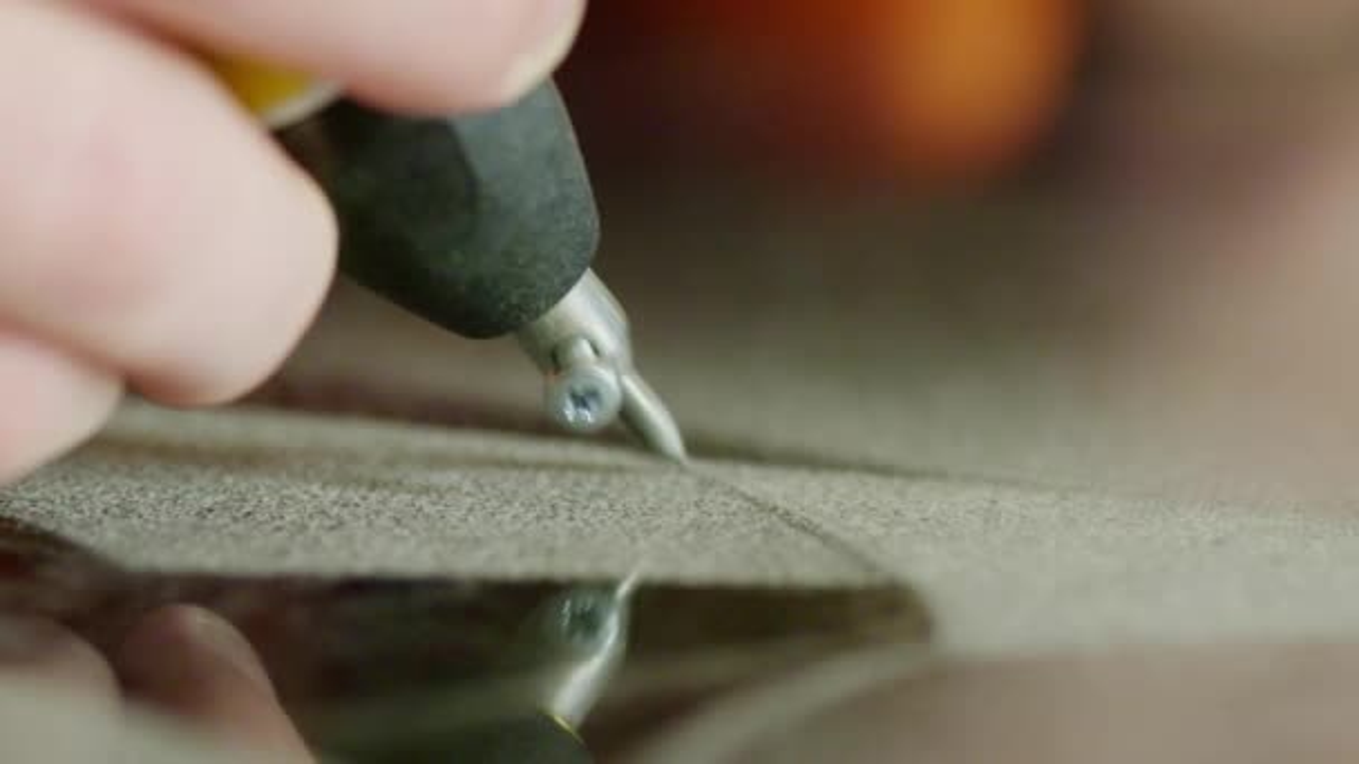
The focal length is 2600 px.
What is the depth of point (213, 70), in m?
0.134
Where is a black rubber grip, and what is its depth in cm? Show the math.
Pixel: (457, 208)
Opposite edges: (282, 141), (593, 251)
Size in the image = sqrt((593 - 282)^2 + (251 - 141)^2) = 330 px
Real size: about 1.8 cm
Depth = focal length * real size / size in the image = 2600 * 1.8 / 330 = 14.2 cm
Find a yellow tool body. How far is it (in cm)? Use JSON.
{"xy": [273, 90], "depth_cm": 13.5}
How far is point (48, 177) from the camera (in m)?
0.128
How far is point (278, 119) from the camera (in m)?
0.137
